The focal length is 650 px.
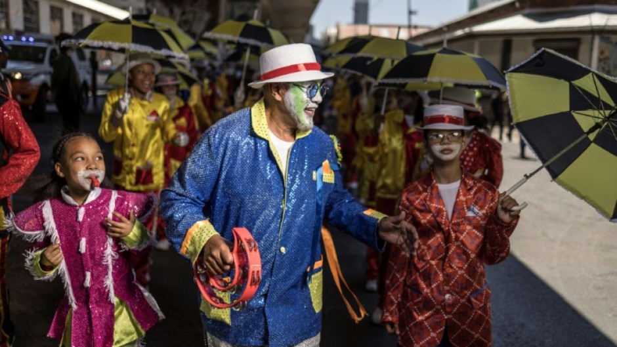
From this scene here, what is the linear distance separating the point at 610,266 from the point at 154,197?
583cm

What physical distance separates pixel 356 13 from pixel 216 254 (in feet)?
225

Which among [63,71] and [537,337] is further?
[63,71]

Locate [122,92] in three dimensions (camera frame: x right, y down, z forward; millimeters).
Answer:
(-1812, -786, 6285)

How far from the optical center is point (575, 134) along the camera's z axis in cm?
296

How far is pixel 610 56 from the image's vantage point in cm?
2377

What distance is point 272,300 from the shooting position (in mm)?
2855

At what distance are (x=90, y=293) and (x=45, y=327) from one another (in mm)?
1777

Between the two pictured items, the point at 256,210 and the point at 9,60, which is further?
the point at 9,60

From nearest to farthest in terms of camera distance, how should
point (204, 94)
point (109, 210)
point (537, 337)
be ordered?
point (109, 210) < point (537, 337) < point (204, 94)

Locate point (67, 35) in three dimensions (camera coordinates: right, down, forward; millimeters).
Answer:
(-3334, -1914, 8922)

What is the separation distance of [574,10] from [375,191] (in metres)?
23.9

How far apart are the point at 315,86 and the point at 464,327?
165 centimetres

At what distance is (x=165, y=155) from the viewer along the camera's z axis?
7324mm

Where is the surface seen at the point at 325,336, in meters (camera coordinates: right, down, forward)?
(0.14, 1.34, 5.31)

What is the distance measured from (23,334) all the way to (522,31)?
25.9m

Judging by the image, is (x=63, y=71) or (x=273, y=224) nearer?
(x=273, y=224)

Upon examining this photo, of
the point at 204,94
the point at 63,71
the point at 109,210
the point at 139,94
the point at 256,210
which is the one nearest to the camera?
the point at 256,210

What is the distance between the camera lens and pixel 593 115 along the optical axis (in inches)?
117

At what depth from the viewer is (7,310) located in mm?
4074

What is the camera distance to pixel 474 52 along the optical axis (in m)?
32.2

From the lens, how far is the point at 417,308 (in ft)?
11.9

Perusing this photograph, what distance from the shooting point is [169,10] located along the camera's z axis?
25.1 meters
